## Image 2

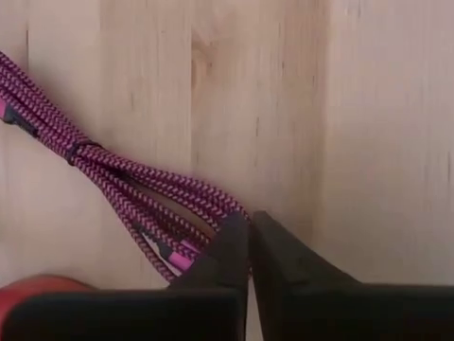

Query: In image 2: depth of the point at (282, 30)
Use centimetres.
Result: 10.7 cm.
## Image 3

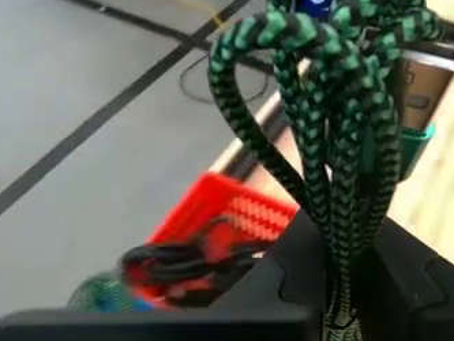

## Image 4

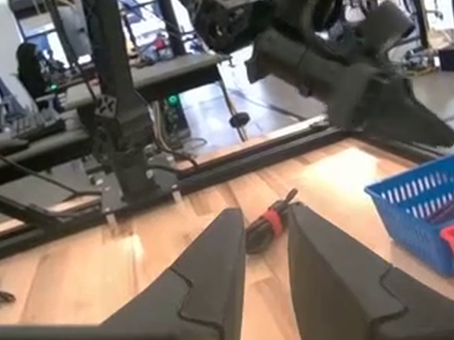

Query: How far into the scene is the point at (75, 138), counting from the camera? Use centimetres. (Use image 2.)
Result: 12.9 cm.
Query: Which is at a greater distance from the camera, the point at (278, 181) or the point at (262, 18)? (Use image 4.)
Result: The point at (278, 181).
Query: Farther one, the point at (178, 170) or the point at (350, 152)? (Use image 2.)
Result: The point at (178, 170).
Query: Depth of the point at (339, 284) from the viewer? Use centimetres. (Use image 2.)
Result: 6.0 cm.
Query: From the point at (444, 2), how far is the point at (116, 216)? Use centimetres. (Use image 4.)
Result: 466.2 cm.
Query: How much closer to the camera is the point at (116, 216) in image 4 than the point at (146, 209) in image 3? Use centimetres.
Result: 77.1 cm.
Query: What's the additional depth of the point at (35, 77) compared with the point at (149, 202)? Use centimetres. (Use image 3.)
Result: 48.6 cm.
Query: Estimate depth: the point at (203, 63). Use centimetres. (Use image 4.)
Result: 126.3 cm.
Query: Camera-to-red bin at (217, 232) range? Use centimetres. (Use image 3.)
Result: 36.3 cm.
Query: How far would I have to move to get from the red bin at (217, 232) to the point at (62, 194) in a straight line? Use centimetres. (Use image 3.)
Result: 133.0 cm.
